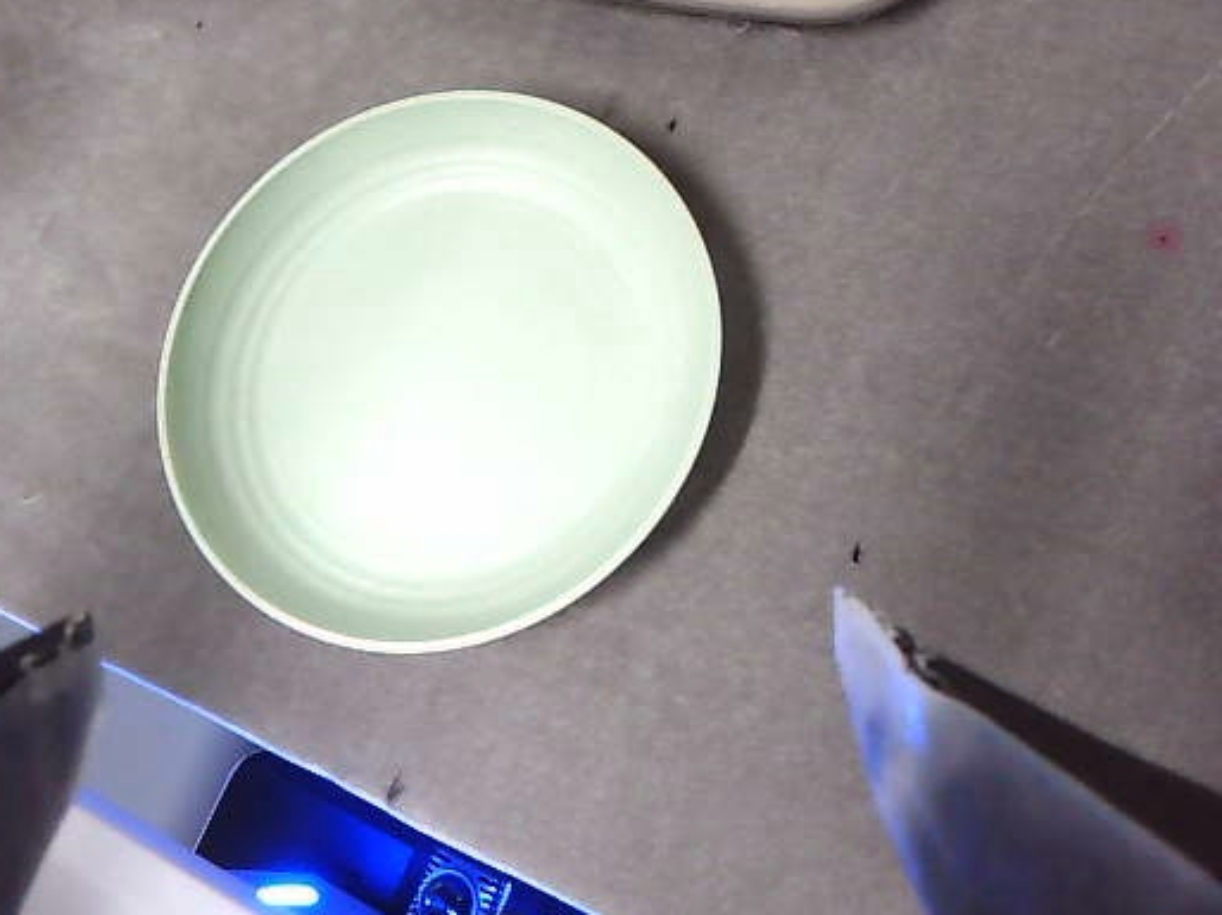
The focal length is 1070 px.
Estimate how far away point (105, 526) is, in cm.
40.3
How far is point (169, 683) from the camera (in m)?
0.379
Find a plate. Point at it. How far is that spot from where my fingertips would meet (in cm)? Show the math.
Where the fingertips would meet: pixel (479, 643), depth ~ 13.4 cm
Plate: pixel (443, 357), depth ~ 37.9 cm
Forward = object depth - fingertip depth = 37.9 - 13.4 = 24.5 cm
Right of the fingertips ~ -1.3 cm
Down from the fingertips ~ -5.4 cm
Distance = sqrt(forward**2 + right**2 + down**2) = sqrt(24.5**2 + (-1.3)**2 + (-5.4)**2) = 25.1 cm
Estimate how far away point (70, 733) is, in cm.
11.7
